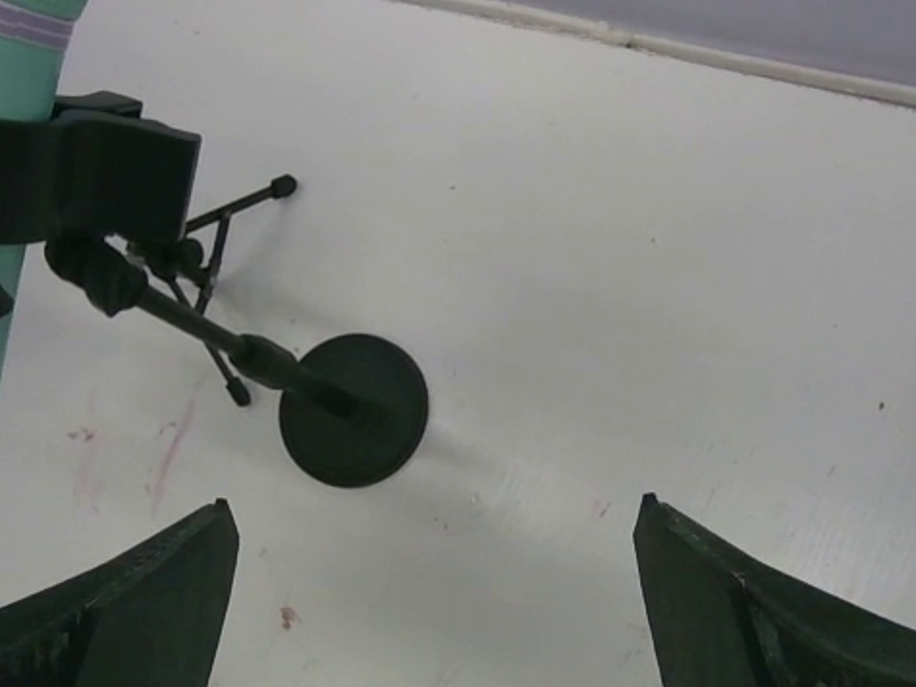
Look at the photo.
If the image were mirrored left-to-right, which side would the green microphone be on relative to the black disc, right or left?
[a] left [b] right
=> [b]
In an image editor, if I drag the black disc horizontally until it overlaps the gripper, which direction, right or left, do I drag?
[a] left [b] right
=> [b]
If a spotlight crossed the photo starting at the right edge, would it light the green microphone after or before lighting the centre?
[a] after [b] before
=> [a]
